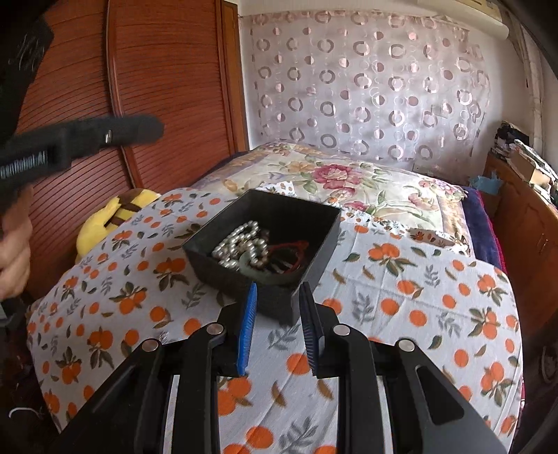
Prompt: Is the yellow plush toy at x=115, y=217 more than 1000mm from where the picture was taken? (yes/no)
Response: no

Prompt: What's the depth to the wooden wardrobe at x=146, y=87?
Response: 640mm

Prompt: How far does the camera sit from the black open box at x=314, y=223?
Response: 252mm

Prompt: Which would the camera see as farther away: the spot at pixel x=318, y=126 or the floral quilt at x=348, y=182?
Response: the spot at pixel x=318, y=126

